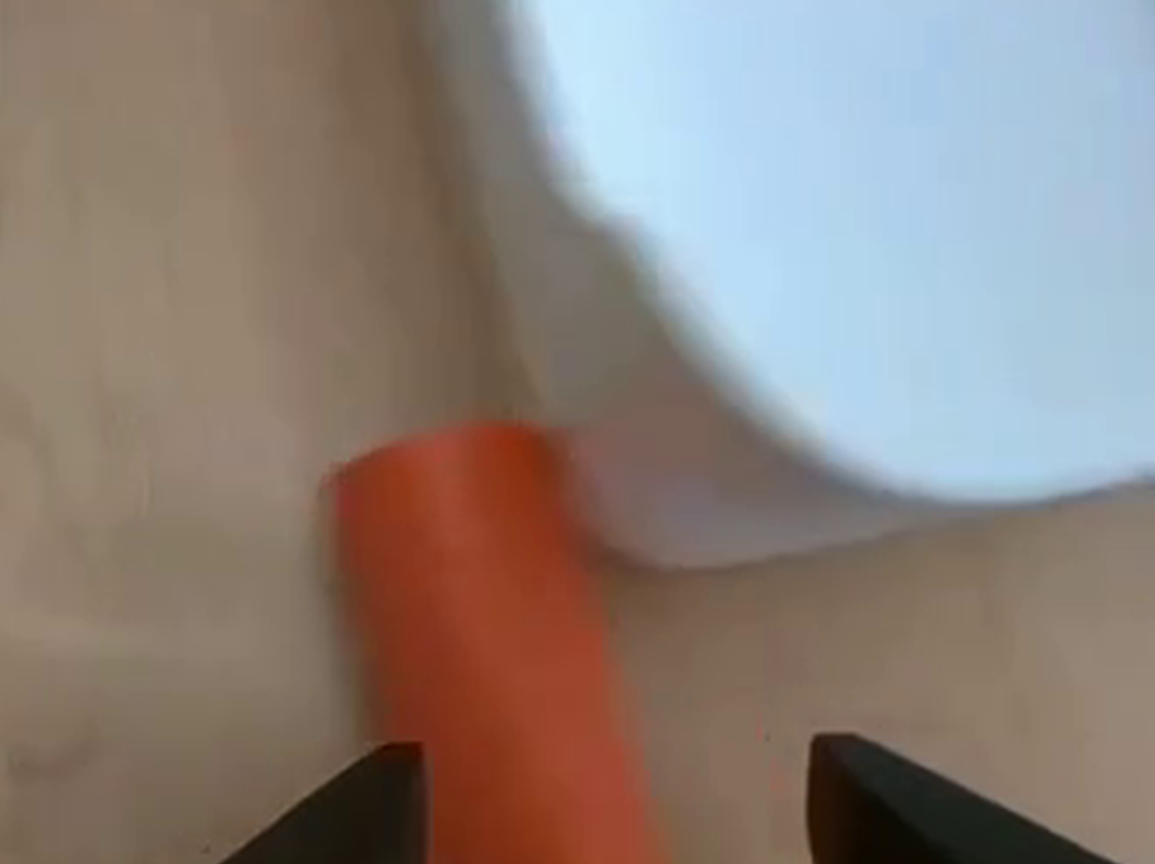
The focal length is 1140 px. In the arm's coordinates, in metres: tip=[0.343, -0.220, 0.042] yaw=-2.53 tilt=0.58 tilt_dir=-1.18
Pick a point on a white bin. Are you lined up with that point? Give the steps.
White bin: at (985, 232)
Spot straight below the gripper: (561, 794)
Gap right in the picture ≈ 0.071 m
Gap up in the picture ≈ 0.087 m
Picture right, in the arm's axes = (cos(yaw), sin(yaw)) = (cos(-2.53), sin(-2.53)) = (-0.819, -0.574)
Picture up, in the arm's axes = (-sin(yaw), cos(yaw)) = (0.574, -0.819)
Move = gap right × picture right + gap up × picture up = 0.071 × (-0.819, -0.574) + 0.087 × (0.574, -0.819) = (-0.008, -0.112) m
Goal = tip + move = (0.343, -0.220) + (-0.008, -0.112) = (0.335, -0.332) m
Length of the move = √((-0.008)² + (-0.112)²) = 0.112 m
Lined up (within 0.02 m)? 0.112 ≥ 0.02, so no
